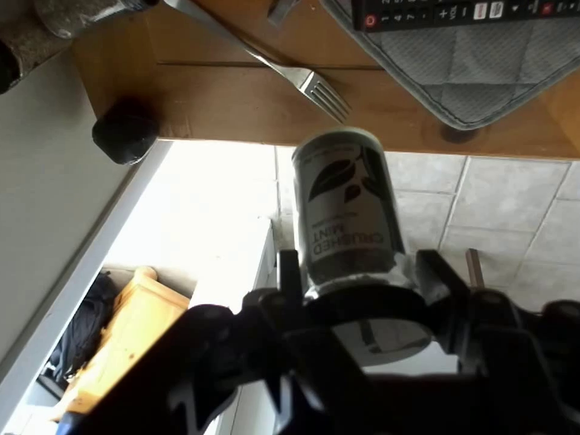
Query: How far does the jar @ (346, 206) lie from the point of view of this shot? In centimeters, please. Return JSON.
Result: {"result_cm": 15}
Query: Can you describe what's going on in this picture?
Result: A dark gripper is holding a small container labelled crushed mint in front of a wooden surface. A fork, a grey quilted mat and a black remote control rest on the wood. Pale floor tiles and a light wooden piece of furniture can be seen beyond.
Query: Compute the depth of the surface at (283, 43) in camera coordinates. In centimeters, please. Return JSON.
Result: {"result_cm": 37}
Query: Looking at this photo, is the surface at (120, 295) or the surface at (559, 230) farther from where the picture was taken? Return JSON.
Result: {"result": "surface at (120, 295)"}
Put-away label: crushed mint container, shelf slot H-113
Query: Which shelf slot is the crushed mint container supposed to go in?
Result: H-113
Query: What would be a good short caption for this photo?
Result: Gripper holding a crushed mint container
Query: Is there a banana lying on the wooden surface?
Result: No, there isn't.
